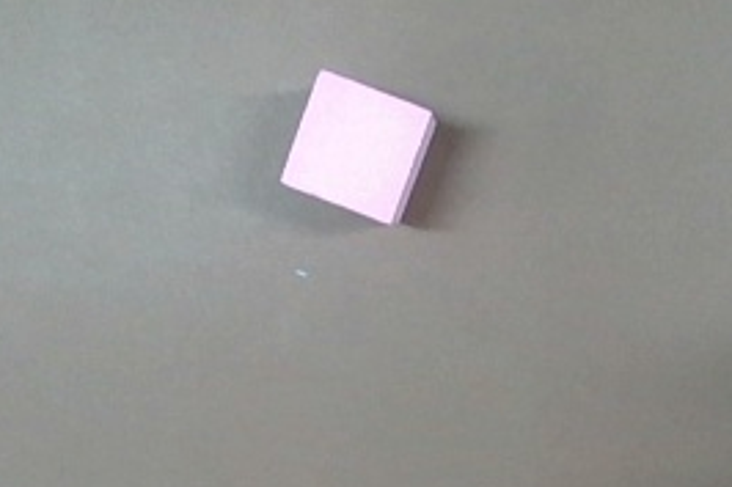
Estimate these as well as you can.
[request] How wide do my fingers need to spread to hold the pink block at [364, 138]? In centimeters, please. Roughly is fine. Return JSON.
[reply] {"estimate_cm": 6}
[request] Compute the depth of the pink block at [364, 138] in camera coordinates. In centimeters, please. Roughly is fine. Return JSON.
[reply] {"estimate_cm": 53}
